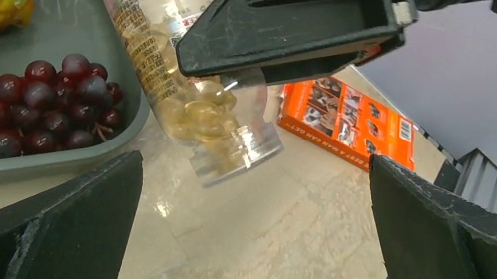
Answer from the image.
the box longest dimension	18.3 cm
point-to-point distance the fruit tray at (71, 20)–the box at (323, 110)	29.0 cm
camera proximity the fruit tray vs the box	the fruit tray
